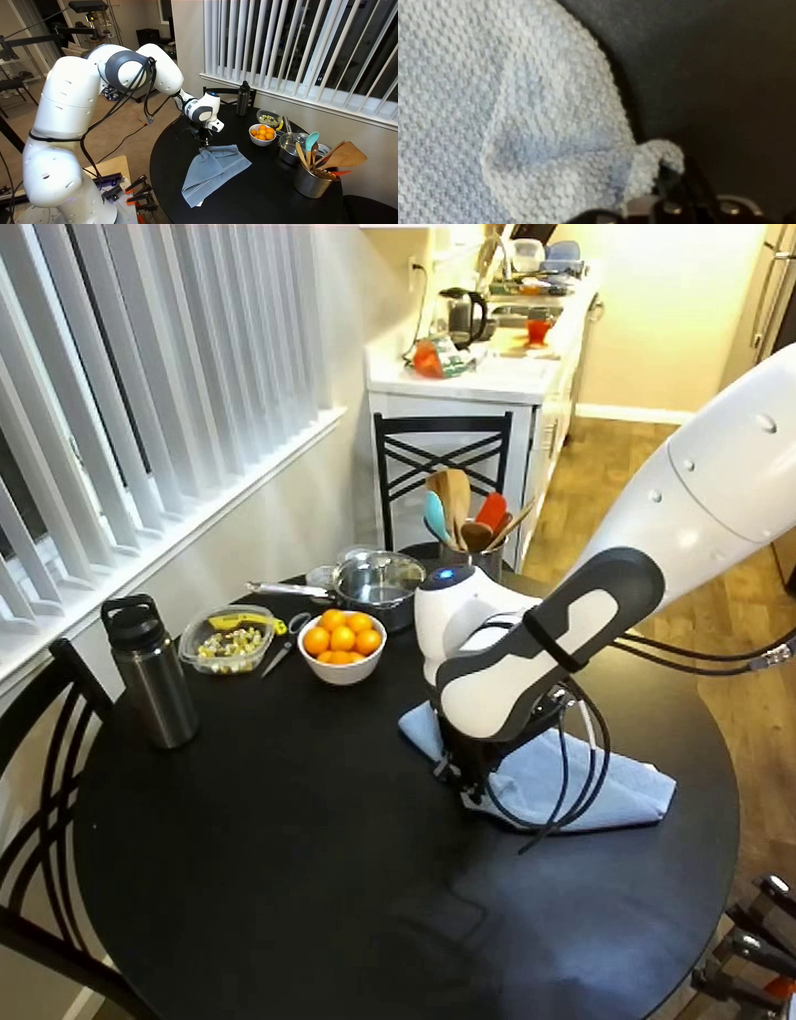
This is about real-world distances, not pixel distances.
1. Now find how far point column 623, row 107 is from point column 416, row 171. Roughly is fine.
3 in
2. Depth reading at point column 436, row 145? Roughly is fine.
7 in
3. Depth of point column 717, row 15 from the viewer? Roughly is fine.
8 in
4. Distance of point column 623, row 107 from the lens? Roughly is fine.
8 in
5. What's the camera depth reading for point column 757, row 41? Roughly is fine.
8 in
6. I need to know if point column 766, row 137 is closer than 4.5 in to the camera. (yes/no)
no
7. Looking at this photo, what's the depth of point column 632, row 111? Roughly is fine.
8 in
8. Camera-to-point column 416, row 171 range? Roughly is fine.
7 in
